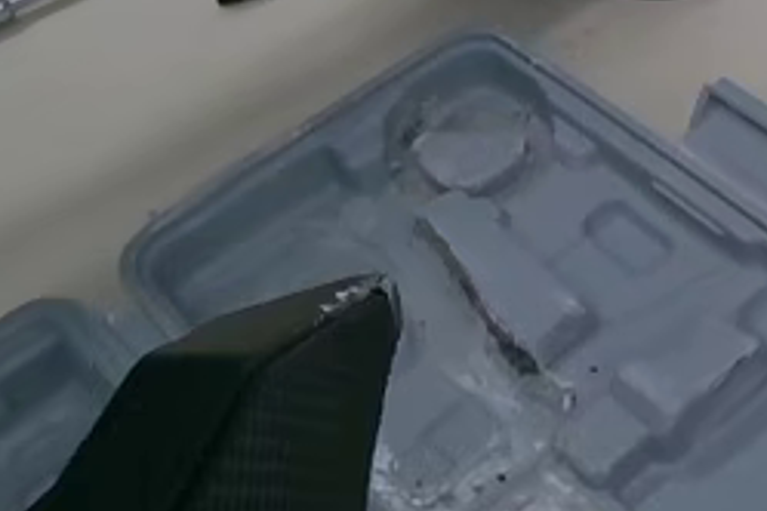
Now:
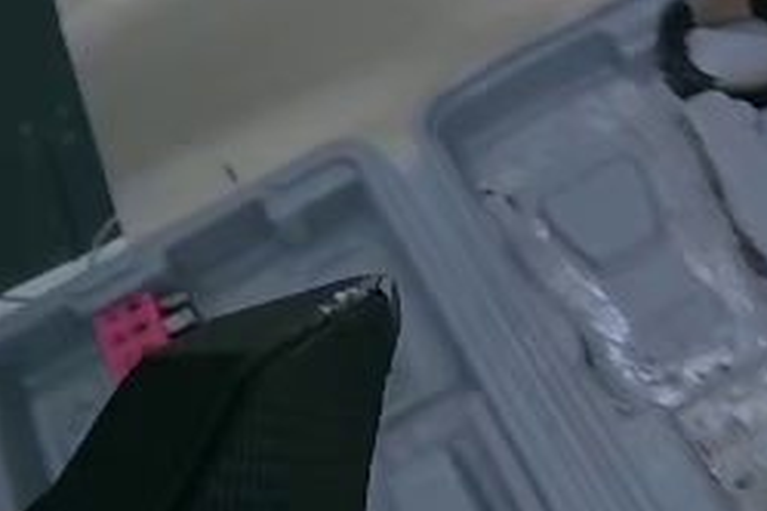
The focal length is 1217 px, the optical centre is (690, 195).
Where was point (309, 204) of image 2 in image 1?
[5, 377]
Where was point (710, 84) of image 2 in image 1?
[445, 186]
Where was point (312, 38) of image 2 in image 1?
out of view
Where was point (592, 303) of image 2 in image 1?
hidden
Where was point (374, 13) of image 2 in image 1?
[66, 165]
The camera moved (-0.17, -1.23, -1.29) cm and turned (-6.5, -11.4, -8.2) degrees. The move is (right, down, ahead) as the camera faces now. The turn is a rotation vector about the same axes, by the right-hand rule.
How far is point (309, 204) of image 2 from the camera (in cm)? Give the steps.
In image 1: (5, 377)
Lens distortion: too large to triangulate
Depth by eye ≈ 31.7 cm
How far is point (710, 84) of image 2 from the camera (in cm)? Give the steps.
In image 1: (445, 186)
Lens distortion: small
Corrected for the turn = (445, 186) rotated by (6.5, 11.4, 8.2) degrees = (702, 31)
Parallax in y = 31 − 84 = -53 px
Pixels from centre = 31 − 195 = -164 px
Depth = (focal length × move down − pixels from centre × move ahead) / parallax = (1217 × (-1.23) − (-164) × (-1.29)) / (-53) = (-1496.91 − 211.56) / (-53) = -1708.47 / (-53) = 32.2 cm
